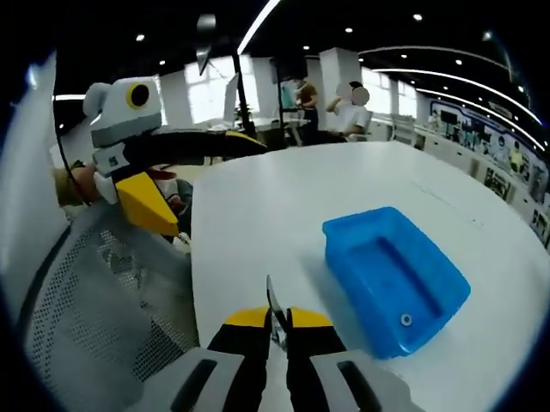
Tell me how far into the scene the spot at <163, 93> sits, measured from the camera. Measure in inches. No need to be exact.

Close to 107 in.

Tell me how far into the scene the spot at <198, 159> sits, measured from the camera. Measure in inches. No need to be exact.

Close to 7 in.

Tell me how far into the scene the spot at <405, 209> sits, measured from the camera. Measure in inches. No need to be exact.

Close to 12 in.

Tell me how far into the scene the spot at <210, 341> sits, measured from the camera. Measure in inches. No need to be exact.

Close to 6 in.

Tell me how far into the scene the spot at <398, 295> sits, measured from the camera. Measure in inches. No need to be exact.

Close to 6 in.

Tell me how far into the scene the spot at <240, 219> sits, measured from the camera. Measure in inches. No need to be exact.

Close to 13 in.

